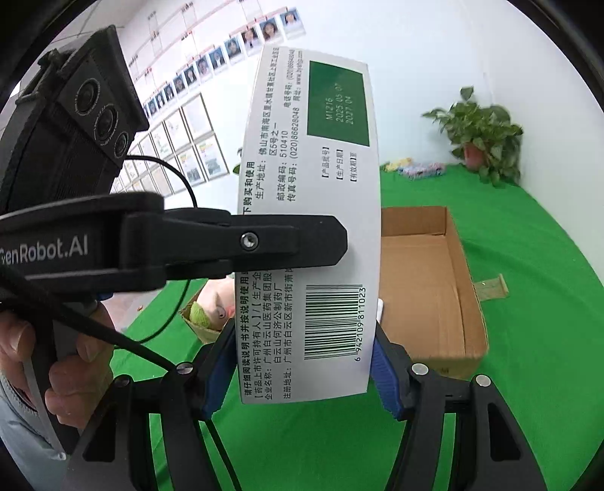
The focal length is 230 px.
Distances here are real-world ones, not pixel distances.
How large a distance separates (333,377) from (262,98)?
14.0 cm

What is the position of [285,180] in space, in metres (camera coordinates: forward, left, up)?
(0.095, 0.008, 0.035)

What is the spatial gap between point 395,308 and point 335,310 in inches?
11.79

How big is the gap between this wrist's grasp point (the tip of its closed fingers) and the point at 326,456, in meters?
0.214

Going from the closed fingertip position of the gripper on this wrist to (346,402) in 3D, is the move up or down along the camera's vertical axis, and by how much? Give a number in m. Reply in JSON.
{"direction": "down", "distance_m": 0.149}

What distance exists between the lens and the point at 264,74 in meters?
0.087

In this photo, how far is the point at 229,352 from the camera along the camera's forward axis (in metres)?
0.096

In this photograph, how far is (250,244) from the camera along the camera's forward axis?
7.9 centimetres

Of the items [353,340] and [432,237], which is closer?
[353,340]

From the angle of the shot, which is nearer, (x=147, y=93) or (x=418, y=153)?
(x=418, y=153)

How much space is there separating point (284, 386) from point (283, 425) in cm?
22.0

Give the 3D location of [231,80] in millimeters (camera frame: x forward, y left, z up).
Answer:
(1064, 447, 1131)

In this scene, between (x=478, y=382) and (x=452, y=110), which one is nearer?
(x=478, y=382)

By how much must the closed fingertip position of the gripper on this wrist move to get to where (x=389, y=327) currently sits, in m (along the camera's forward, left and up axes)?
(0.208, -0.135, -0.067)

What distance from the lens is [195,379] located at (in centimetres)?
7.3

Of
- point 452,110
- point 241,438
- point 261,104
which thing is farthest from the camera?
point 452,110

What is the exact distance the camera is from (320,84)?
0.307 feet

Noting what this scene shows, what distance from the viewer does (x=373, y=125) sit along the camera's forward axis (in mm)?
102

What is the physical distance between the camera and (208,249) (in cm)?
6.7

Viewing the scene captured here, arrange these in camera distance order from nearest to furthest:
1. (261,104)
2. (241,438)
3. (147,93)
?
(261,104), (241,438), (147,93)

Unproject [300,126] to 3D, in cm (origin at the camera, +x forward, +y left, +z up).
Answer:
(9.4, 0.1, 6.3)

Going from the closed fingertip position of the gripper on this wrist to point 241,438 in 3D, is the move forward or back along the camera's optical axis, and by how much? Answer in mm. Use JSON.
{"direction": "forward", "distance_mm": 115}

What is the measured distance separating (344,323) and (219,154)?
1670 mm

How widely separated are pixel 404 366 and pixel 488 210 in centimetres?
70.4

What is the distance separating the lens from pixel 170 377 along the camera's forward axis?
7.0 cm

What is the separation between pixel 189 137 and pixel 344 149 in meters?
1.824

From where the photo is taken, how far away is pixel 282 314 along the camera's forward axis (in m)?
0.099
